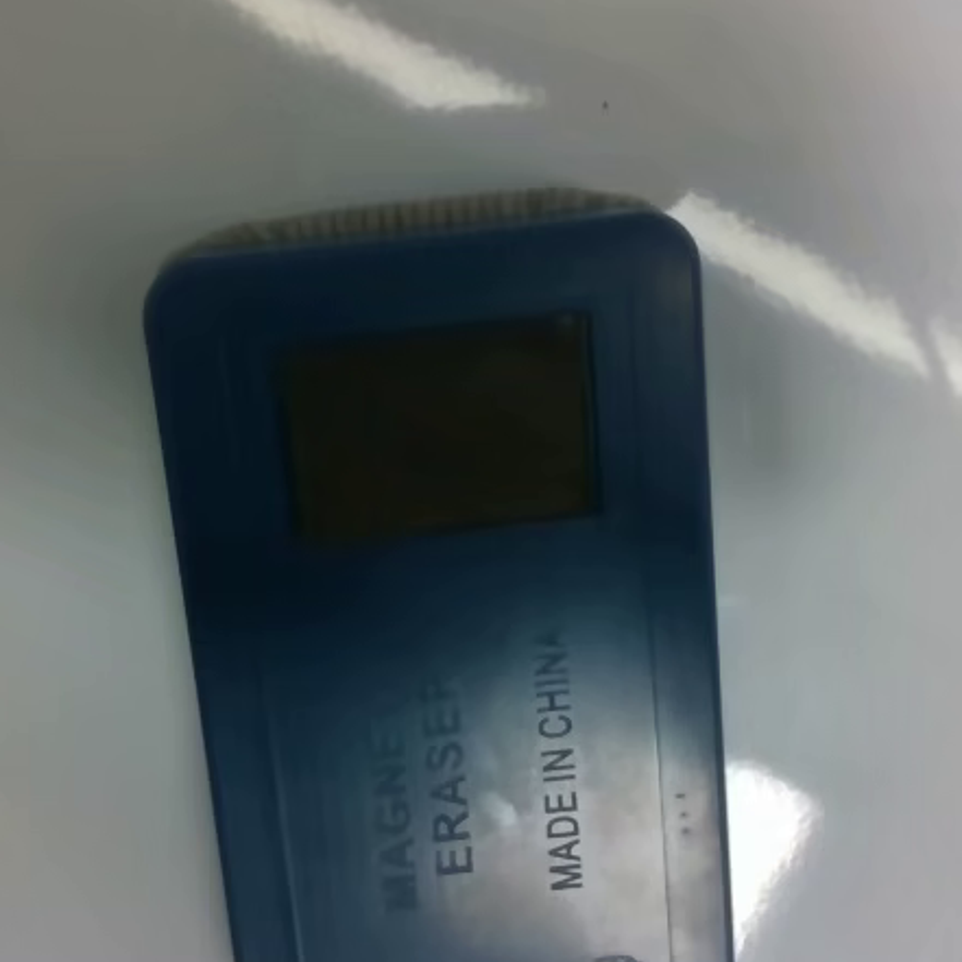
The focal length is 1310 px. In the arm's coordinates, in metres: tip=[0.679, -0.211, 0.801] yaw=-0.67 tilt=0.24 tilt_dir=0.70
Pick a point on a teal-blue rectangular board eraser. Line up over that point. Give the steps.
Teal-blue rectangular board eraser: at (450, 635)
Going straight down, the gripper lands at: (440, 795)
Gap right in the image: about 0.001 m
Gap up in the image: about 0.017 m
Image right, in the arm's axes = (cos(yaw), sin(yaw)) = (cos(-0.67), sin(-0.67)) = (0.784, -0.621)
Image up, in the arm's axes = (-sin(yaw), cos(yaw)) = (0.621, 0.784)
Move = gap right * image right + gap up * image up = 0.001 * (0.784, -0.621) + 0.017 * (0.621, 0.784) = (0.011, 0.013) m
Goal = tip + move = (0.679, -0.211) + (0.011, 0.013) = (0.690, -0.198) m
Distance to move = sqrt(0.011^2 + 0.013^2) = 0.017 m
Already lined up (within 0.02 m)? 0.017 < 0.02, so yes
